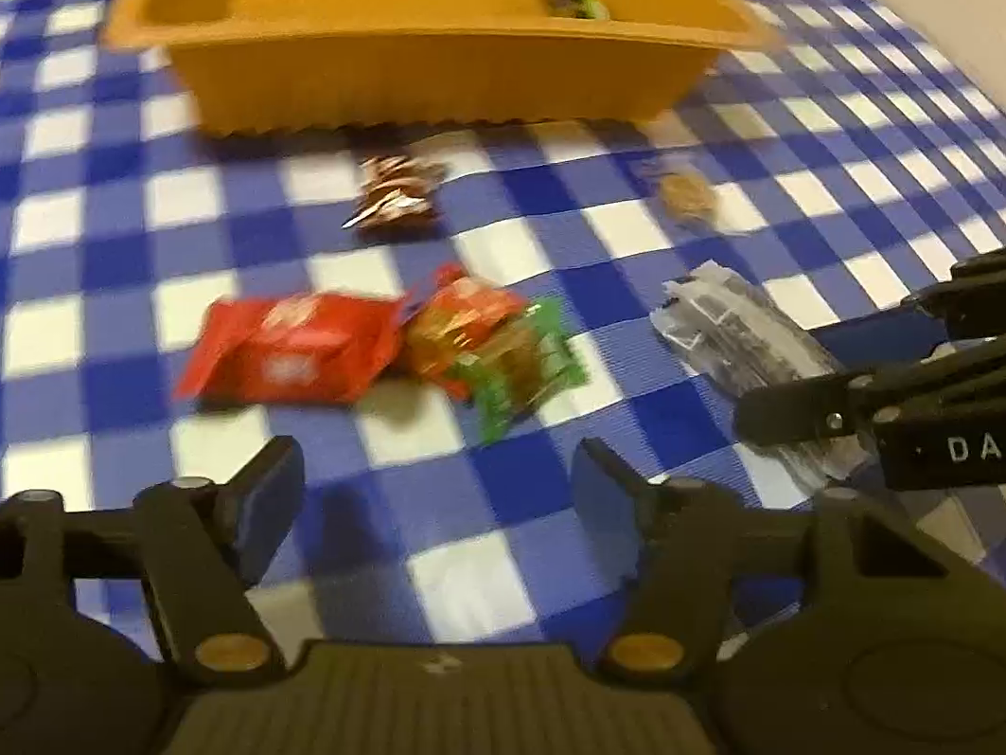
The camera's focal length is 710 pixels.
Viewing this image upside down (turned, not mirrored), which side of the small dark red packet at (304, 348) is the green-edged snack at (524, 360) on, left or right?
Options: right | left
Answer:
left
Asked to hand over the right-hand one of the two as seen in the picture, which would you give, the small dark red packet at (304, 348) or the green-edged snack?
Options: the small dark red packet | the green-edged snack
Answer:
the green-edged snack
